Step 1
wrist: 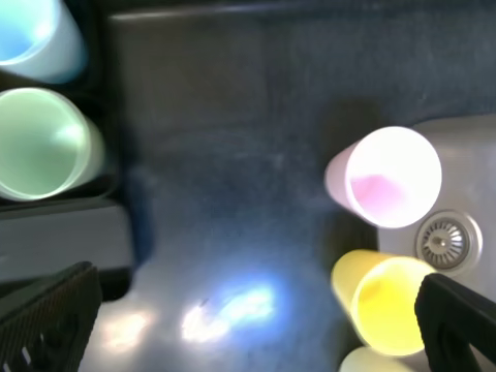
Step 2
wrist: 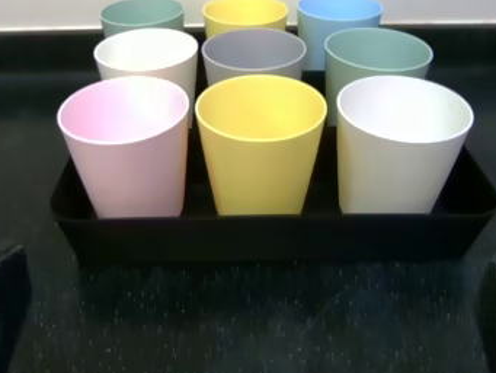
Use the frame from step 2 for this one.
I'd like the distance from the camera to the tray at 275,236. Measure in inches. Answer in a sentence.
It's about 10.9 in away.

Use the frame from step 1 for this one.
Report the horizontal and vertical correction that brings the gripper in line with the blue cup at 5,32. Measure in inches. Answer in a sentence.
Adjust 7.6 in to the left and 2.6 in up.

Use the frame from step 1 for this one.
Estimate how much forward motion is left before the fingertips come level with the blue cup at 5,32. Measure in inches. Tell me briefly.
Something like 7.7 in.

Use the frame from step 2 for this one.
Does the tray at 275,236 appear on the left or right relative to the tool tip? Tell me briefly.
Right, I think.

